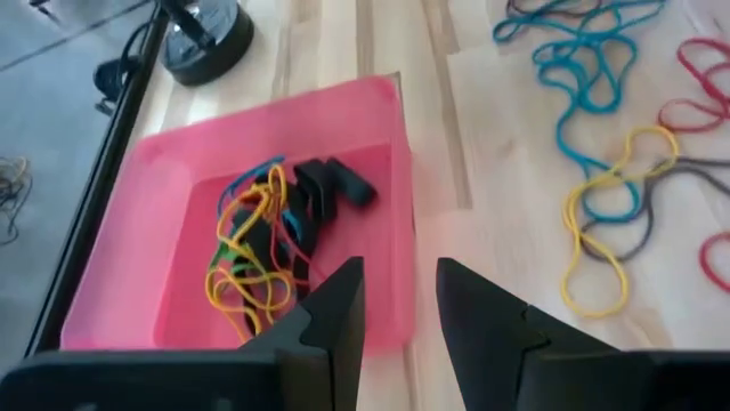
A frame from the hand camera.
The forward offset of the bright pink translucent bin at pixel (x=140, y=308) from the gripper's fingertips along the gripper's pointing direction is 16.7 cm.
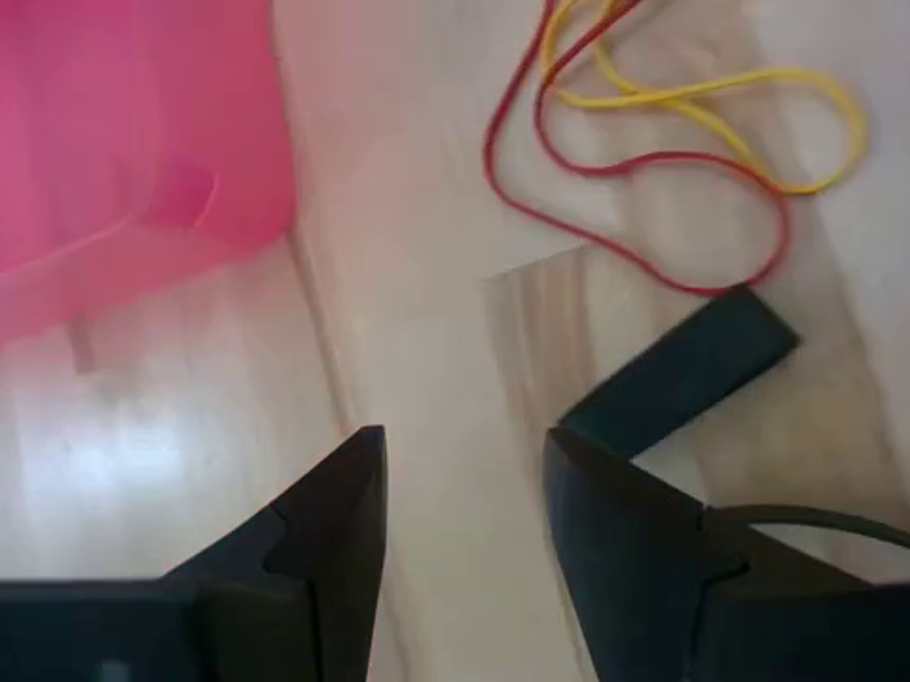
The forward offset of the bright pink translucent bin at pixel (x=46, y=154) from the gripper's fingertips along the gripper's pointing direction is 17.6 cm.
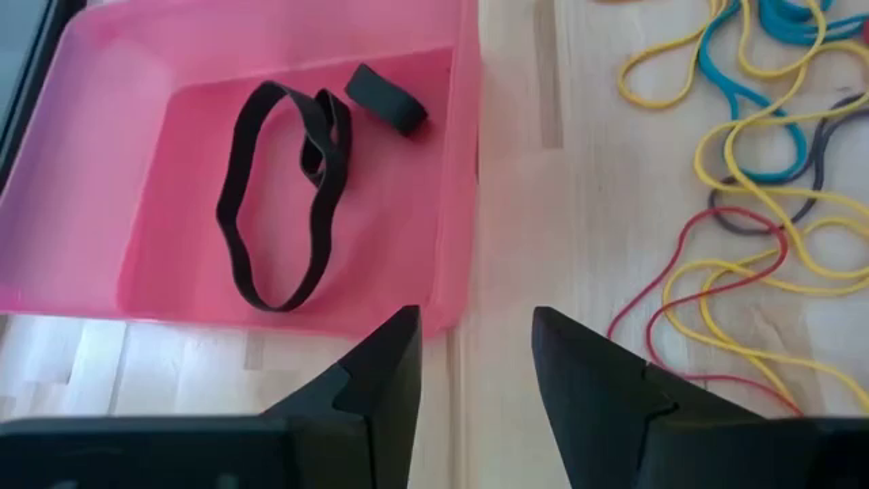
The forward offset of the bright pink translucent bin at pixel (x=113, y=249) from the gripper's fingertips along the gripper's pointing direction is 16.8 cm.
